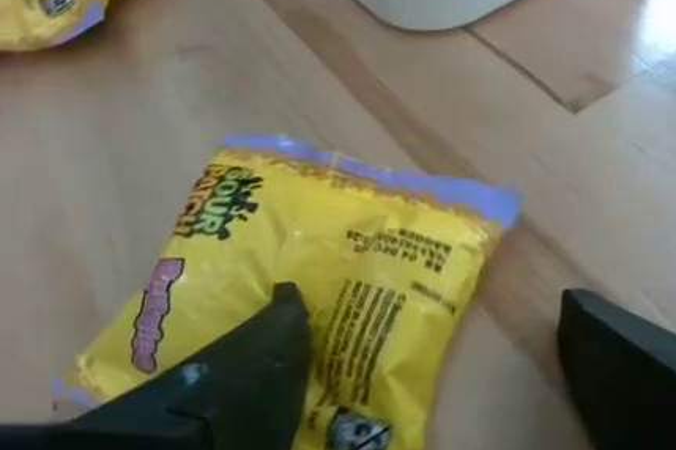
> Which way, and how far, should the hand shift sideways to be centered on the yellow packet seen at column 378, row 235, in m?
0.015 m to the left
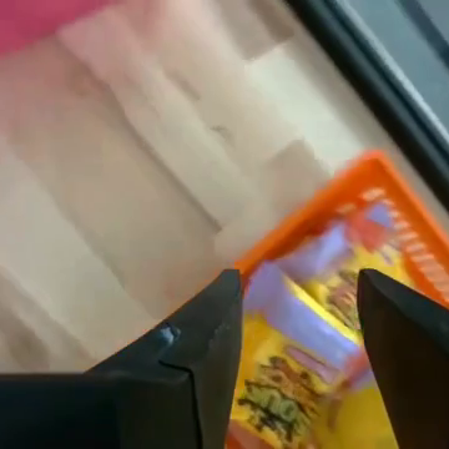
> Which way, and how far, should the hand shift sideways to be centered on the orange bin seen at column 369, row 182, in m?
0.037 m to the right
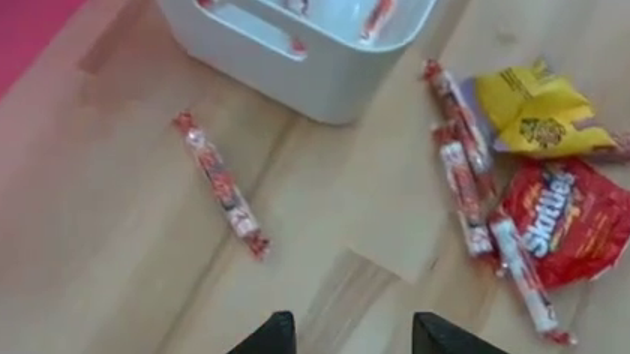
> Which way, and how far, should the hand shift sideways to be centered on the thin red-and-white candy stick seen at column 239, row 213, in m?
0.047 m to the left
